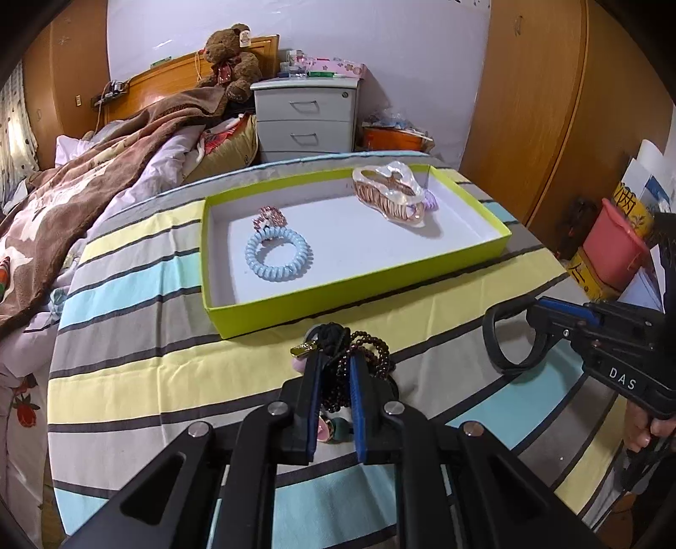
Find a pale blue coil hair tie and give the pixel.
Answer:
(279,252)

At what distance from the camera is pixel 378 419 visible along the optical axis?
0.07 m

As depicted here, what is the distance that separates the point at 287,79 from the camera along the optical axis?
2.612 feet

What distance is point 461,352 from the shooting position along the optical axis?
169 millimetres

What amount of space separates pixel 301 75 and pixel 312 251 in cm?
107.8

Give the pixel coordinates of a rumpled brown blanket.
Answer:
(85, 190)

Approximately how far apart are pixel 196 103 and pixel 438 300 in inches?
44.36

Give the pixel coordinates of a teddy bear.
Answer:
(230, 57)

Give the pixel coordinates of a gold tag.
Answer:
(303, 349)

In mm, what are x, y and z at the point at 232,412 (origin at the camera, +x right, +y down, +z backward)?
(-62, 74, -137)

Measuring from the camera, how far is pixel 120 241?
0.24 meters

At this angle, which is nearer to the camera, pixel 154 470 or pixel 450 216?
pixel 154 470

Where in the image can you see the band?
(492, 338)

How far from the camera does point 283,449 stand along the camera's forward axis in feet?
0.20

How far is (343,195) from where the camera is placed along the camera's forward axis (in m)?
0.29

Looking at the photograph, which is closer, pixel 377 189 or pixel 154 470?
pixel 154 470

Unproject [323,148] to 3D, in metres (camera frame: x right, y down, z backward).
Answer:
(-0.045, -0.569, -0.926)

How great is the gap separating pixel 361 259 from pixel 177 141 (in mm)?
737

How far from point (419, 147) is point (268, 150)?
0.71 meters

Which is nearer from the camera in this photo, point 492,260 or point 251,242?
point 251,242

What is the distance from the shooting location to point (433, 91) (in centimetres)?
99.0

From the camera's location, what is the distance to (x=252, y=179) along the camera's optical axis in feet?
1.03
